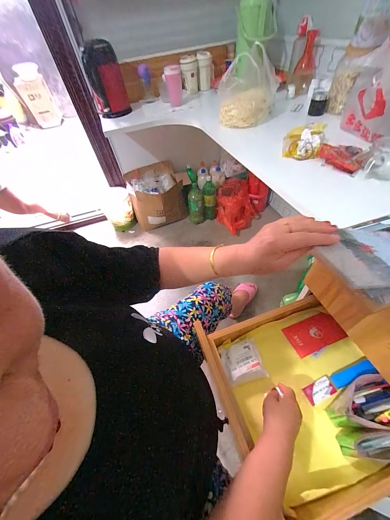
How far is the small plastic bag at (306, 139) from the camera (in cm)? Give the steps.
Edges: (283, 141), (324, 141)
True size ≈ 12.4 cm
Size in the image = 324 - 283 = 41 px
Focal length ≈ 210 px
Distance from the camera = focal length · true size / size in the image = 210 · 12.4 / 41 = 63.5 cm
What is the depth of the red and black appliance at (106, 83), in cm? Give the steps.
Edges: (93, 39), (117, 117)
True size ≈ 38.9 cm
Size in the image = √((117 - 93)² + (117 - 39)²) = 82 px
Distance from the camera = focal length · true size / size in the image = 210 · 38.9 / 82 = 99.6 cm
